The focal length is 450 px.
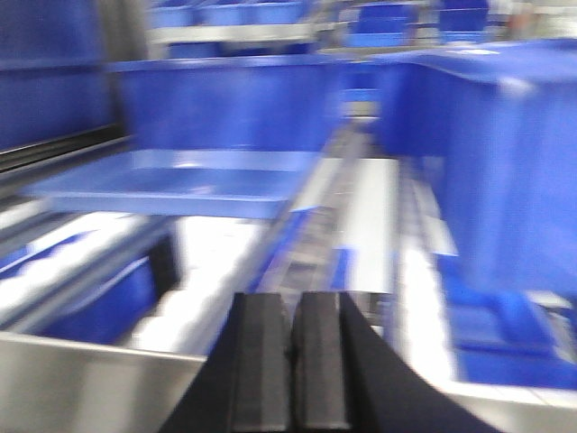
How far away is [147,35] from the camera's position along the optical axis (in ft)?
3.04

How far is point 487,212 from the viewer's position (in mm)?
328

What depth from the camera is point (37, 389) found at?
0.25 meters

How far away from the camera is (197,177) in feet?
2.22

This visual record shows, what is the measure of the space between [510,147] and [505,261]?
8.7cm

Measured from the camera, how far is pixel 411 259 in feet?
1.32

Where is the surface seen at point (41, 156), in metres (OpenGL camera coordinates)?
(-0.456, 0.083, -0.828)

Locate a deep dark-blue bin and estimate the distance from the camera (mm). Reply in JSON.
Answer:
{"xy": [226, 103], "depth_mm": 703}

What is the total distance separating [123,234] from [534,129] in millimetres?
414

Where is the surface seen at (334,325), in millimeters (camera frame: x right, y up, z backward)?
(10, -27, -98)

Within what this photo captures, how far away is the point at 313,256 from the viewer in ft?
1.22

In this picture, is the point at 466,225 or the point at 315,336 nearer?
the point at 315,336

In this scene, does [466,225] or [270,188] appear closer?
[466,225]

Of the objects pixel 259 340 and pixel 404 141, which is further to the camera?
pixel 404 141

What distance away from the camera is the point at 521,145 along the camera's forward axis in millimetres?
305

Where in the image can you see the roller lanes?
(370, 217)

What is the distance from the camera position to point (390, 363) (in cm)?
8.5

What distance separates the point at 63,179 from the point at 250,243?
1.002 feet

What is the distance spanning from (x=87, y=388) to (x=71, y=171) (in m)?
0.44
